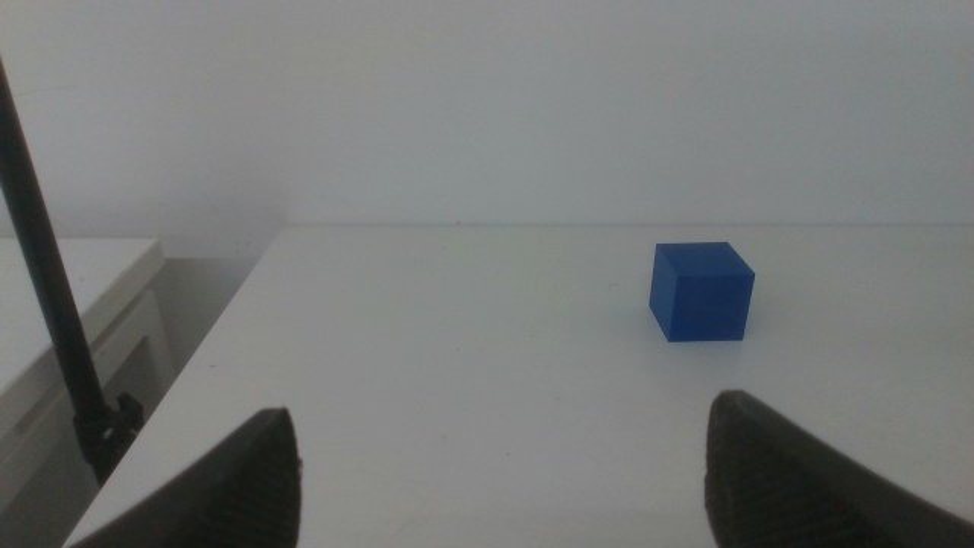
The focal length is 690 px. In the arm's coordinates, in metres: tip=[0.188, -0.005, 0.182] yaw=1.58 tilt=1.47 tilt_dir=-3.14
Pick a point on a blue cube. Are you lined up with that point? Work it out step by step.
Blue cube: at (702, 273)
Where the gripper would land if lowered straight down: below the image
Gap right in the image ≈ 0.138 m
Gap up in the image ≈ 0.304 m
Image right, in the arm's axes = (cos(yaw), sin(yaw)) = (cos(1.58), sin(1.58)) = (-0.009, 1.000)
Image up, in the arm's axes = (-sin(yaw), cos(yaw)) = (-1.000, -0.009)
Move = gap right · image right + gap up · image up = 0.138 · (-0.009, 1.000) + 0.304 · (-1.000, -0.009) = (-0.305, 0.135) m
New position = tip + move = (0.188, -0.005) + (-0.305, 0.135) = (-0.117, 0.130) m
Length of the move = √((-0.305)² + 0.135²) = 0.334 m
Lined up (within 0.02 m)? 0.334 ≥ 0.02, so no
